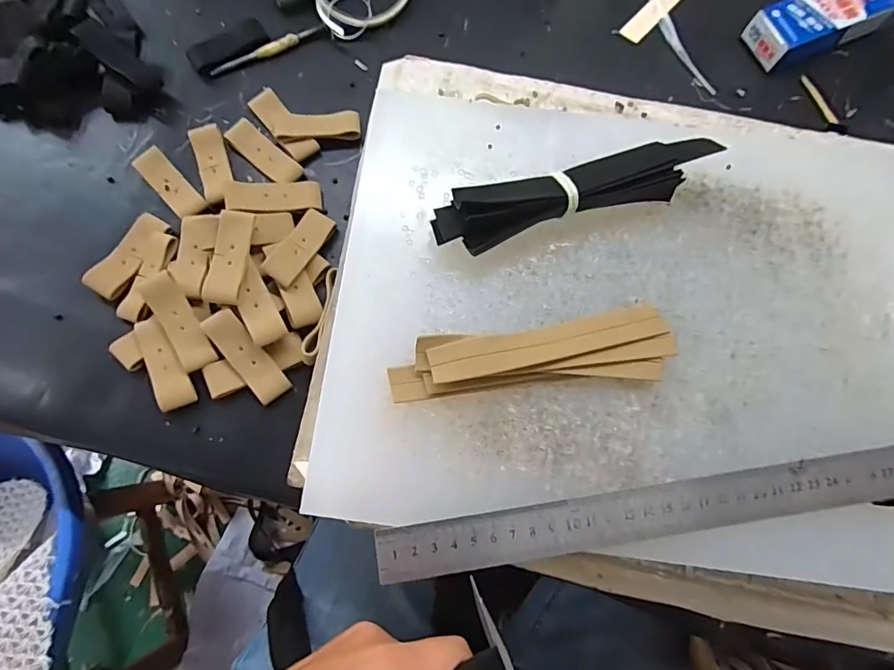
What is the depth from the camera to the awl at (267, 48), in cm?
36.0
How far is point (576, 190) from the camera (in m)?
0.256
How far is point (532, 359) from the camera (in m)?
0.246
